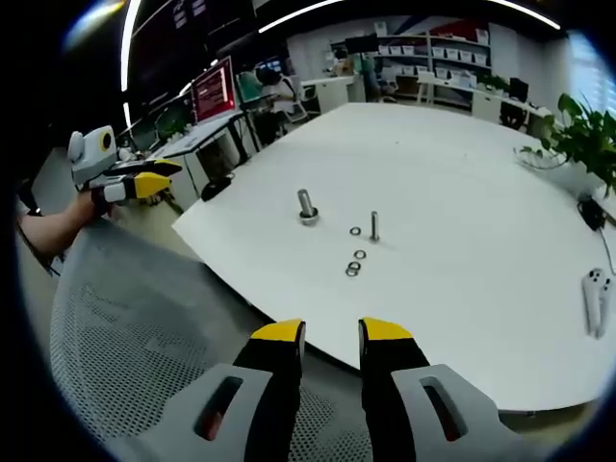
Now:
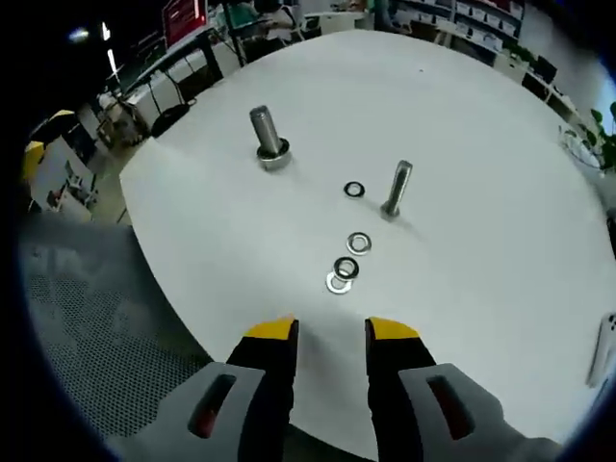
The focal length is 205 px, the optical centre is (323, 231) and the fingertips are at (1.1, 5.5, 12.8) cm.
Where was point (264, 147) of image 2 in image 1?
[304, 212]
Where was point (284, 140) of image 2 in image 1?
[314, 208]
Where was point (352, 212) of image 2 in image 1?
[354, 241]
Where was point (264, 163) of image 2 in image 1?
[304, 221]
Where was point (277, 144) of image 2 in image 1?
[311, 211]
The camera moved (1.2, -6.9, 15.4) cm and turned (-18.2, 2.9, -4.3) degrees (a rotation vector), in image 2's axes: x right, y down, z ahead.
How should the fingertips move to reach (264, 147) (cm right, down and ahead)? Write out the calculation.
Match in image 1: (304, 212)
Lens distortion: too large to triangulate
Depth ≈ 18.2 cm
Right of the camera ≈ -5.8 cm
Down from the camera ≈ -8.2 cm
Offset = (right, down, depth) - fingertips = (-5.8, -8.2, 18.2) - (1.1, 5.5, 12.8) = (-6.9, -13.7, 5.4) cm
Between the fingers? no
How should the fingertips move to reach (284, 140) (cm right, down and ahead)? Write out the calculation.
Match in image 1: (314, 208)
Lens distortion: too large to triangulate
Depth ≈ 19.5 cm
Right of the camera ≈ -4.1 cm
Down from the camera ≈ -9.5 cm
Offset = (right, down, depth) - fingertips = (-4.1, -9.5, 19.5) - (1.1, 5.5, 12.8) = (-5.2, -15.0, 6.7) cm
Between the fingers? no
